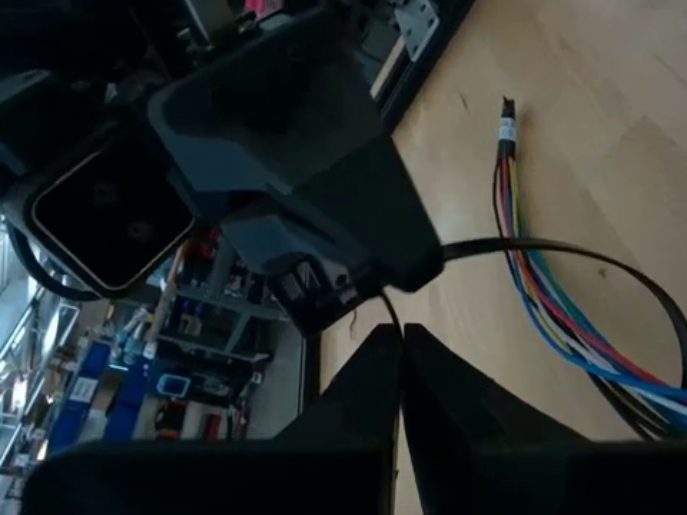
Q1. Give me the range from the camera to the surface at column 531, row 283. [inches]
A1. approximately 9.9in

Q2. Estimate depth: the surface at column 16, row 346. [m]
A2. approximately 4.509m

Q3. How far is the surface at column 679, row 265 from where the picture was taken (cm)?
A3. approximately 18.4cm

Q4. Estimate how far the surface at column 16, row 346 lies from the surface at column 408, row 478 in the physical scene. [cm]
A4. approximately 531.2cm

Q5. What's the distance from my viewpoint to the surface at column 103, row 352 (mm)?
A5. approximately 4246mm

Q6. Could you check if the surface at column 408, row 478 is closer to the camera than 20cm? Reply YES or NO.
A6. NO

